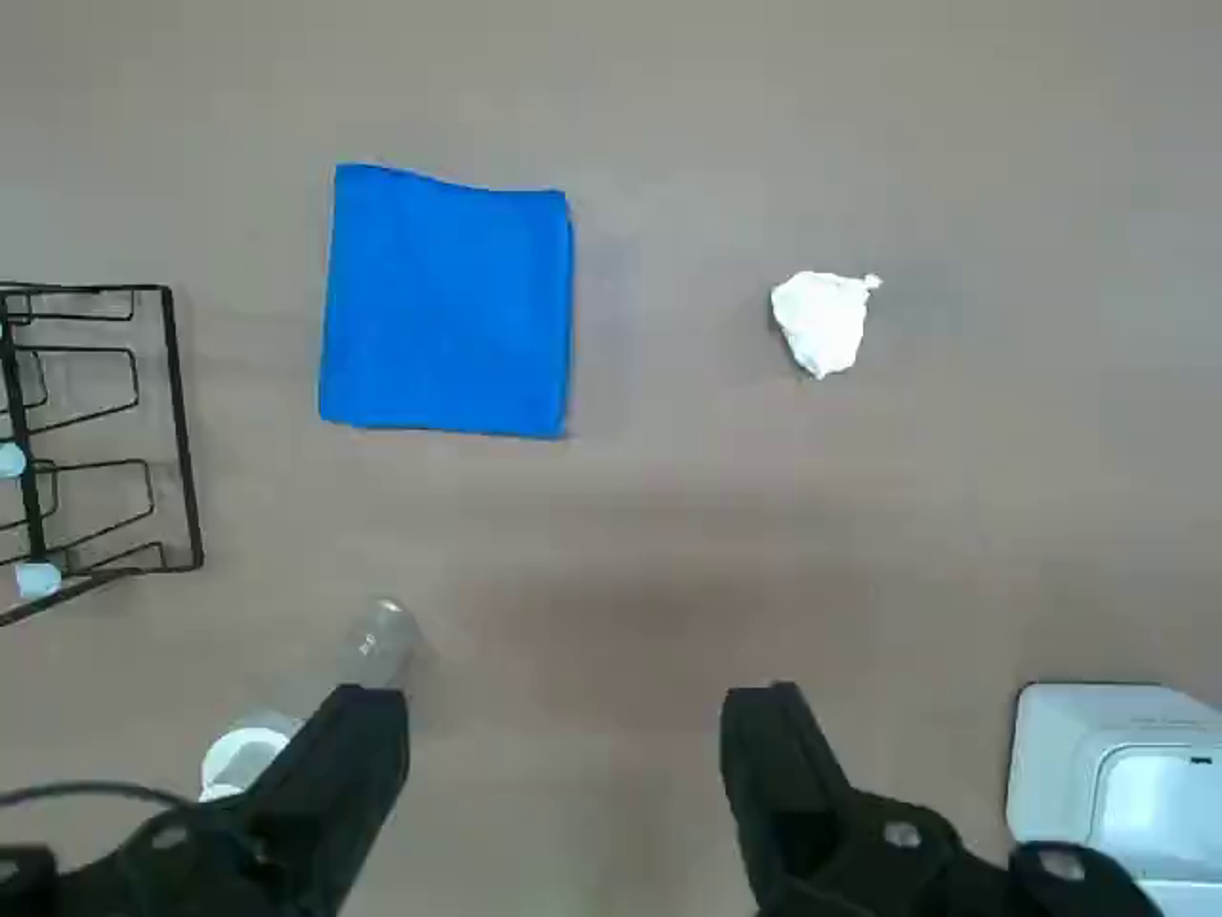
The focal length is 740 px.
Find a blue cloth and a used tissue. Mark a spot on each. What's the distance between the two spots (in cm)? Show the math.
Blue cloth: pixel (451, 300), depth ~ 54.7 cm
Used tissue: pixel (823, 321), depth ~ 54.9 cm
Gap in the image plane ~ 27.7 cm
Depth gap = 54.9 - 54.7 = 0.2 cm
Distance = sqrt(gap in the image plane**2 + depth gap**2) = sqrt(27.7**2 + 0.2**2) = 27.7 cm
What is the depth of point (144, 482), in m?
0.60
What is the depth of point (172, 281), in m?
0.58
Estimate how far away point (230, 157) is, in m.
0.56
